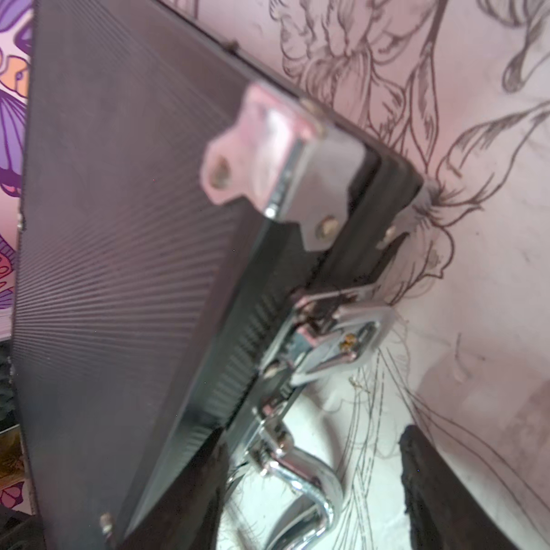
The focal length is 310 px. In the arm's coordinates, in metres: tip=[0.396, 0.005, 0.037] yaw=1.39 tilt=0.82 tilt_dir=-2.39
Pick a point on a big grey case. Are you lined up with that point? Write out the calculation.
Big grey case: pixel (157, 281)
Spot straight below the gripper: (362, 415)
Error right in the picture ~ -0.025 m
Error up in the picture ~ 0.047 m
Picture right, in the arm's axes = (cos(yaw), sin(yaw)) = (cos(1.39), sin(1.39)) = (0.180, 0.984)
Picture up, in the arm's axes = (-sin(yaw), cos(yaw)) = (-0.984, 0.180)
Move = error right * picture right + error up * picture up = -0.025 * (0.180, 0.984) + 0.047 * (-0.984, 0.180) = (-0.051, -0.016) m
New position = tip + move = (0.396, 0.005) + (-0.051, -0.016) = (0.345, -0.011) m
Distance to move = sqrt((-0.051)**2 + (-0.016)**2) = 0.053 m
Lined up (within 0.02 m)? 0.053 >= 0.02, so no
